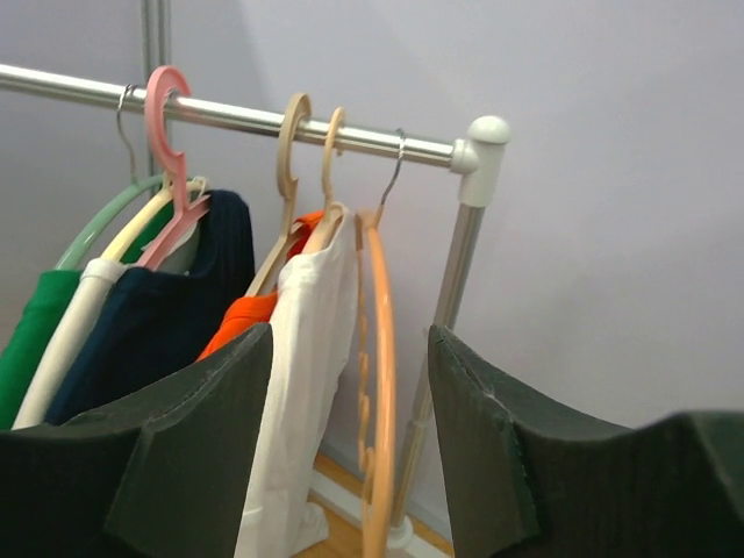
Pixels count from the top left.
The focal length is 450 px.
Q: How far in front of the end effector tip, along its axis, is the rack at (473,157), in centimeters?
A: Estimated 19.3 centimeters.
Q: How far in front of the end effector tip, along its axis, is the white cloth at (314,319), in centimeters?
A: Estimated 9.9 centimeters.
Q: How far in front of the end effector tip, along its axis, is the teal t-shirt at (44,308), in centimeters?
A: Estimated 8.0 centimeters.
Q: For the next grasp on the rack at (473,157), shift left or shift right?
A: Right!
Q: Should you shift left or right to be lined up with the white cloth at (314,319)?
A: It's left for the white cloth at (314,319).
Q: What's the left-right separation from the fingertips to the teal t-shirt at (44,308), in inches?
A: It's 7.5 inches to the left.
